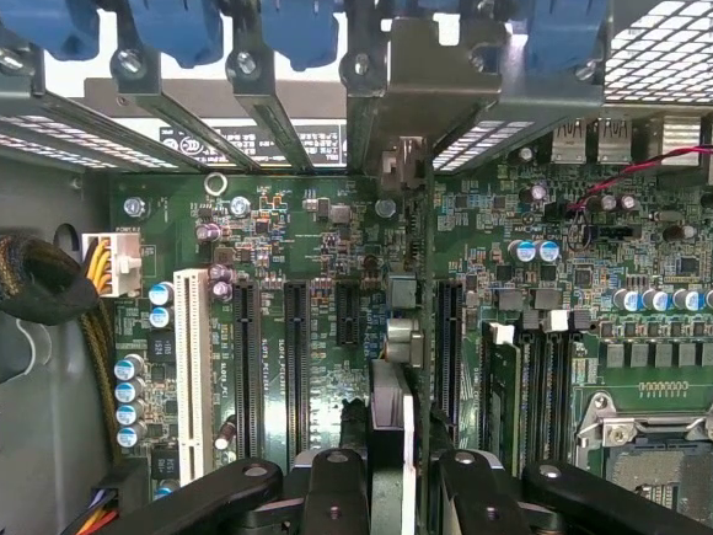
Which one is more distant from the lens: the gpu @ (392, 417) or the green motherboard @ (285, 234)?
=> green motherboard
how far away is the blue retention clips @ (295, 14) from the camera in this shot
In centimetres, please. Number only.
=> 7.4
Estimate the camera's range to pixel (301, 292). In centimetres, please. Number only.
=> 19.5
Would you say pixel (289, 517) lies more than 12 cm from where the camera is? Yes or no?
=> no
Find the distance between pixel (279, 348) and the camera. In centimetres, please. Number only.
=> 19.9
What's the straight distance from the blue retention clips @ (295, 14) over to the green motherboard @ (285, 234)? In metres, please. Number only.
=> 0.126
